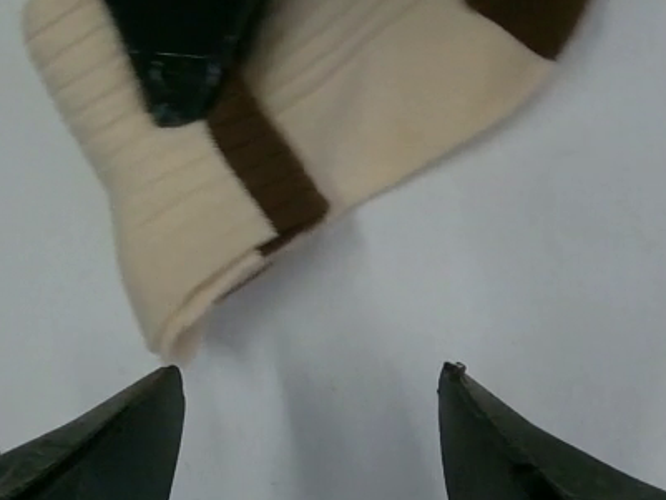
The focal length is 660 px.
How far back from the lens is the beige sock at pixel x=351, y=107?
About 7.5 inches from the camera.
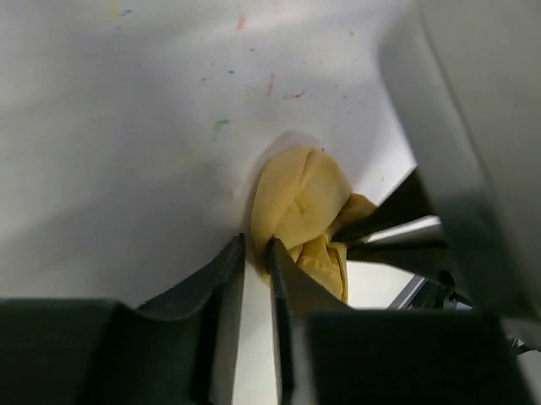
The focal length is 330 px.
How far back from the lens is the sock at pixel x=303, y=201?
About 6.2 inches from the camera.
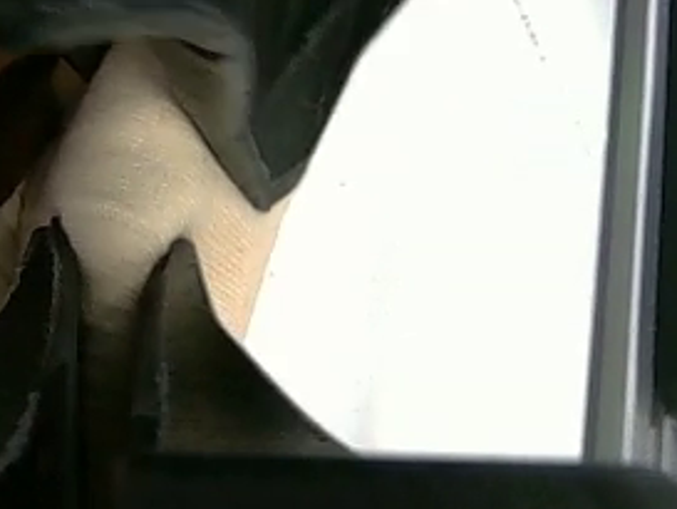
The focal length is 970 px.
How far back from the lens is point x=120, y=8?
About 2.9 inches from the camera.
